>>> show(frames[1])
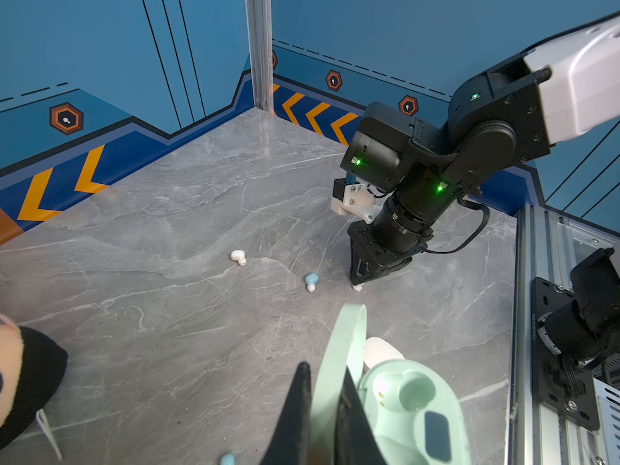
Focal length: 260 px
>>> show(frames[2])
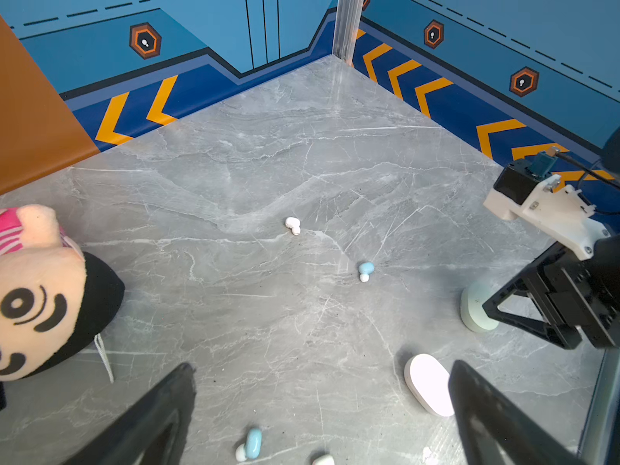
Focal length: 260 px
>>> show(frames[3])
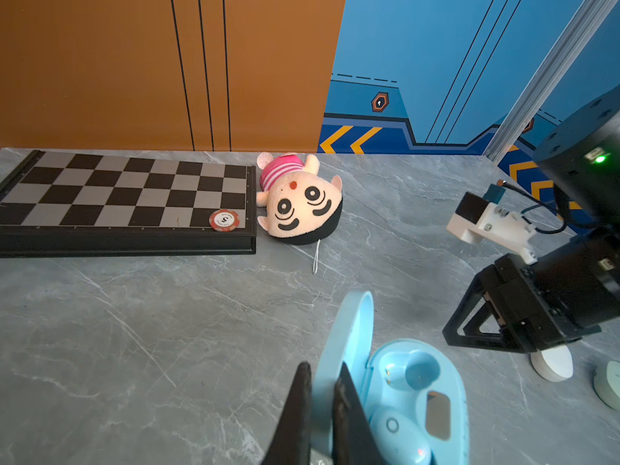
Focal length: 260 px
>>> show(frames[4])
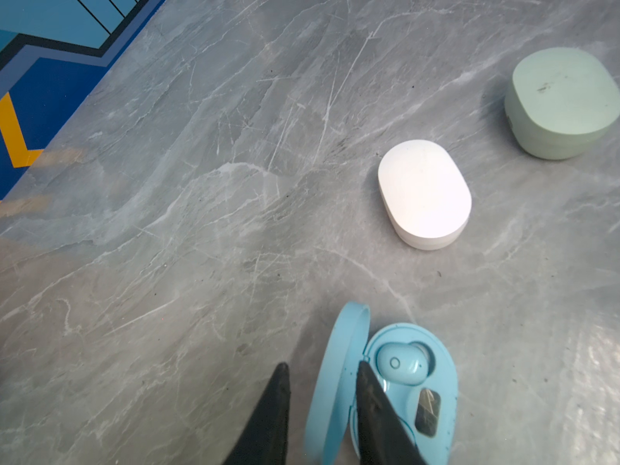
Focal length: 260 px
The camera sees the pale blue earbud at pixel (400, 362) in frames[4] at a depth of 111 millimeters.
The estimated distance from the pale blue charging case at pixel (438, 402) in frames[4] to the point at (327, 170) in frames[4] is 145 millimeters.
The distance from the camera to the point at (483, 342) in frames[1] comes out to 360 millimeters.
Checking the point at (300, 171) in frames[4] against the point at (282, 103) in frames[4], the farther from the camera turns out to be the point at (282, 103) in frames[4].
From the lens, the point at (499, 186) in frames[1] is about 578 millimeters away.
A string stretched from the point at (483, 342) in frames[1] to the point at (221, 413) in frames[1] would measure 350 millimeters.
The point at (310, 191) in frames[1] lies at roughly 535 millimeters from the camera.
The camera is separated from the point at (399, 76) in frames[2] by 618 millimeters.
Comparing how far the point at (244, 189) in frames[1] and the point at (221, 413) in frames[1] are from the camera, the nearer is the point at (221, 413) in frames[1].
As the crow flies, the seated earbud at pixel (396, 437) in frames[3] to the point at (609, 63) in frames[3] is 900 millimeters.
